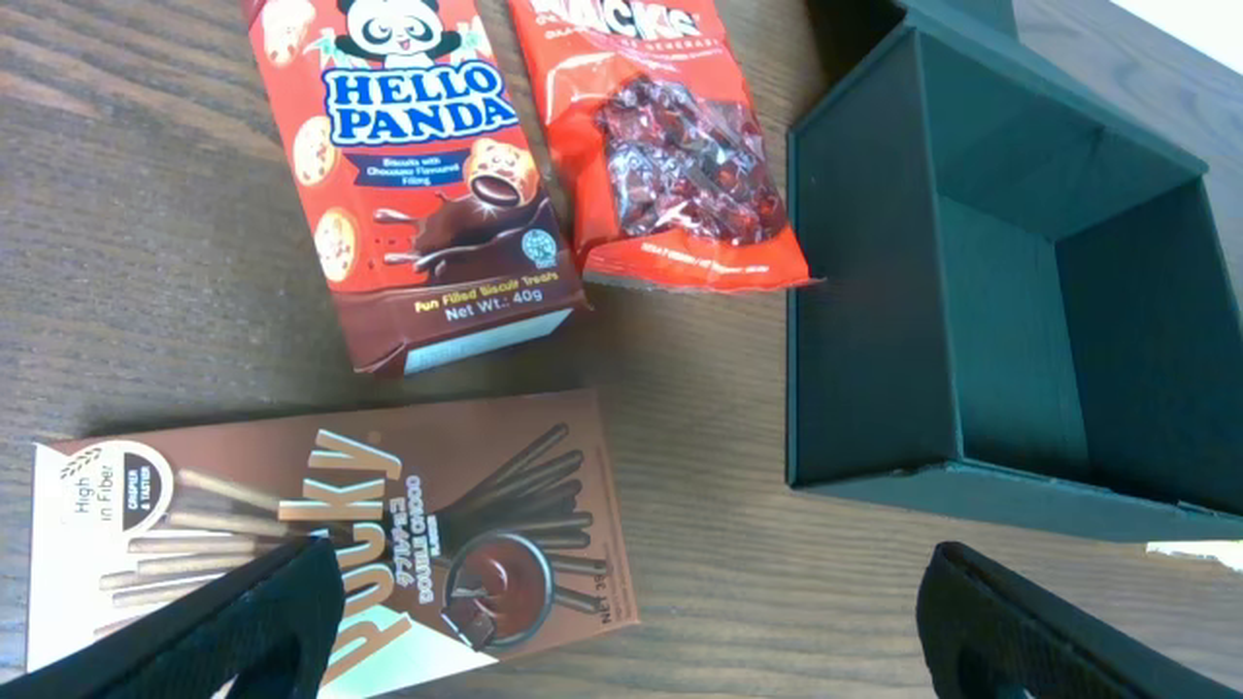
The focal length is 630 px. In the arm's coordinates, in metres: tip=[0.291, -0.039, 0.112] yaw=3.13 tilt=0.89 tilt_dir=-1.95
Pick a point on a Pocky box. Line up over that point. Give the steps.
Pocky box: at (371, 513)
Where the gripper would land: (482, 577)
Error right in the image ~ -0.032 m
Error up in the image ~ 0.016 m
Image right, in the arm's axes = (cos(yaw), sin(yaw)) = (cos(3.13), sin(3.13)) = (-1.000, 0.012)
Image up, in the arm's axes = (-sin(yaw), cos(yaw)) = (-0.012, -1.000)
Move = error right * image right + error up * image up = -0.032 * (-1.000, 0.012) + 0.016 * (-0.012, -1.000) = (0.032, -0.016) m
Goal = tip + move = (0.291, -0.039) + (0.032, -0.016) = (0.323, -0.055) m
Length of the move = sqrt(0.032**2 + (-0.016)**2) = 0.036 m
Lined up before moving (within 0.02 m)? 0.036 >= 0.02, so no
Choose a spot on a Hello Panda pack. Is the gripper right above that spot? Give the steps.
Hello Panda pack: at (418, 177)
Where the gripper would land: (482, 577)
Error right in the image ~ -0.033 m
Error up in the image ~ 0.114 m
Image right, in the arm's axes = (cos(yaw), sin(yaw)) = (cos(3.13), sin(3.13)) = (-1.000, 0.012)
Image up, in the arm's axes = (-sin(yaw), cos(yaw)) = (-0.012, -1.000)
Move = error right * image right + error up * image up = -0.033 * (-1.000, 0.012) + 0.114 * (-0.012, -1.000) = (0.032, -0.114) m
Goal = tip + move = (0.291, -0.039) + (0.032, -0.114) = (0.323, -0.153) m
Length of the move = sqrt(0.032**2 + (-0.114)**2) = 0.118 m
Lined up (within 0.02 m)? 0.118 >= 0.02, so no
